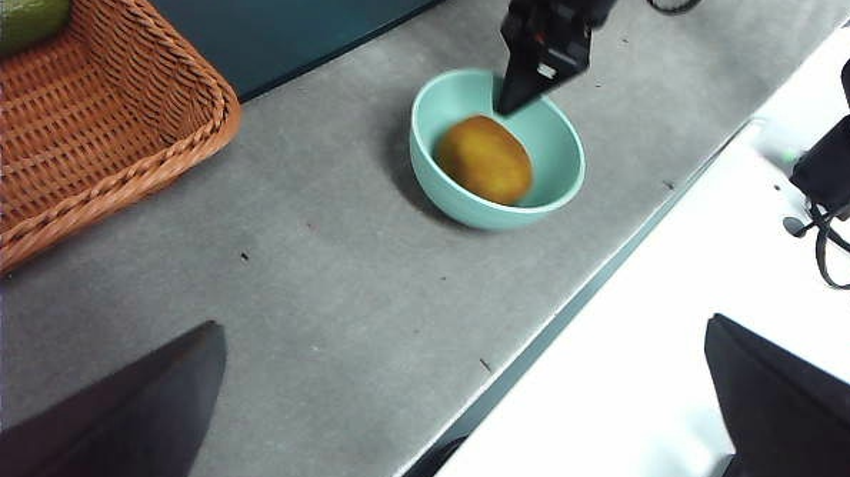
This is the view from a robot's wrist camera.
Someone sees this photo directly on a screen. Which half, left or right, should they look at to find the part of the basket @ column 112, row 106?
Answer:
Left
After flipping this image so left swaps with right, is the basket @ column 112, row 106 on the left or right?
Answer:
Right
